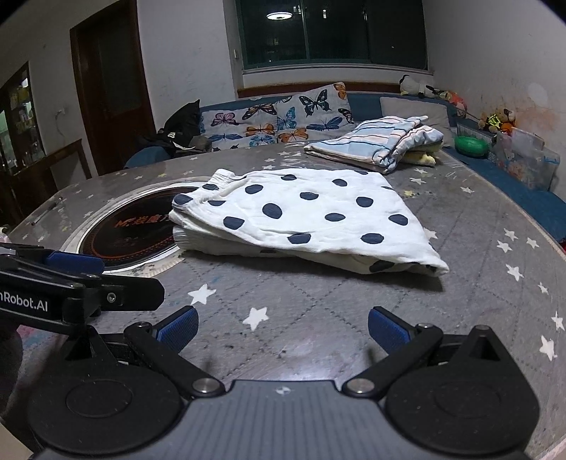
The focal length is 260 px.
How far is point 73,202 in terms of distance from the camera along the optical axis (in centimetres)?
52.3

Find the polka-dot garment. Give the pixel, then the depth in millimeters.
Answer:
(311,219), 258 millimeters

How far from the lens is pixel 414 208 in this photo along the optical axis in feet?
1.020

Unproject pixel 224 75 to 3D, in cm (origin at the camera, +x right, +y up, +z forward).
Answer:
(-49.0, 142.5, 183.4)

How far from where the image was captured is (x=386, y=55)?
215.2cm

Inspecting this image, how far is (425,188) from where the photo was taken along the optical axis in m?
0.357

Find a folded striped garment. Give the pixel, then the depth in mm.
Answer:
(379, 142), 421 mm

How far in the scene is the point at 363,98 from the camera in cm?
177.8

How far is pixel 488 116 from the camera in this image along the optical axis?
1.421m

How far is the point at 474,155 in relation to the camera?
1.400 m

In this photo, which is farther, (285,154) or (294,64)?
(294,64)

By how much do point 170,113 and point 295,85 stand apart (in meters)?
1.168

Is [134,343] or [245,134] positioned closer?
[134,343]

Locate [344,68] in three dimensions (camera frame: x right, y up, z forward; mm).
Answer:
(618, 1774, 2156)

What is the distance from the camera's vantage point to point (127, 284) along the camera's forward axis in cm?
12.0

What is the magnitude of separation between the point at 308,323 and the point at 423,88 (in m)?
2.371

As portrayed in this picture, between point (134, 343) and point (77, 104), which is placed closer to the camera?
point (134, 343)

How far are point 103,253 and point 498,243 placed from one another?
0.509m

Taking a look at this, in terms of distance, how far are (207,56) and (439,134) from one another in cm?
210.6
